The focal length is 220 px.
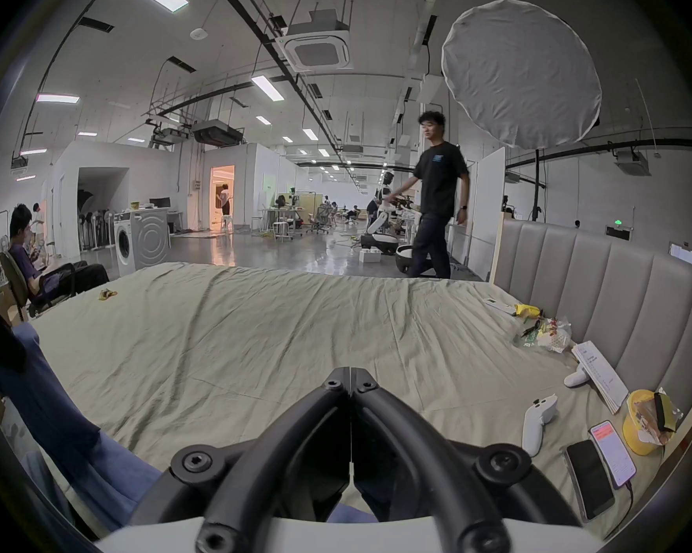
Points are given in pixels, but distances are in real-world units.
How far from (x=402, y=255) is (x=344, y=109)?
6164 mm

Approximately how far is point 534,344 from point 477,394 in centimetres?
31.7

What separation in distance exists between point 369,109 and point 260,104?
3.574 metres

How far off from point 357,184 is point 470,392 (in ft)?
23.813

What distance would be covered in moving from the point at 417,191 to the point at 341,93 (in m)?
5.336

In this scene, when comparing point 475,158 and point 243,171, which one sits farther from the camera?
point 243,171

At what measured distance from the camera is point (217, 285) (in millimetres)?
813

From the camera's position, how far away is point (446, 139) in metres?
4.935

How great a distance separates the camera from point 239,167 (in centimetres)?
620.4

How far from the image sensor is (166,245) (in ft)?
7.251

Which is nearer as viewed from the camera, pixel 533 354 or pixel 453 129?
pixel 533 354

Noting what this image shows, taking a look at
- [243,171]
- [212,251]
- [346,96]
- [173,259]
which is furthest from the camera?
[243,171]

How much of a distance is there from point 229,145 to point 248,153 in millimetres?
836

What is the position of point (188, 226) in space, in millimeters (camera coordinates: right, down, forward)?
(-5219, -1632, 6078)

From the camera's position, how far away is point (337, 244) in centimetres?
502.7

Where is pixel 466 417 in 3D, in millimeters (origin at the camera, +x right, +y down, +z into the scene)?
(202, 240, 290)

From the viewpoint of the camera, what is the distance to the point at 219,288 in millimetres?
788

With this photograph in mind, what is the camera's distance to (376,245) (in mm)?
3993

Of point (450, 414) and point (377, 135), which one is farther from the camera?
point (377, 135)

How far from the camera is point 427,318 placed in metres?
0.653

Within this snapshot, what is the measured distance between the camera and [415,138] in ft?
20.379

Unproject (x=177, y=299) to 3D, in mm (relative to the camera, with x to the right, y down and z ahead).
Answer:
(-599, 83, 647)

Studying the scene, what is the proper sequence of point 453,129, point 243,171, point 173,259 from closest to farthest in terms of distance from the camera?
point 173,259, point 453,129, point 243,171
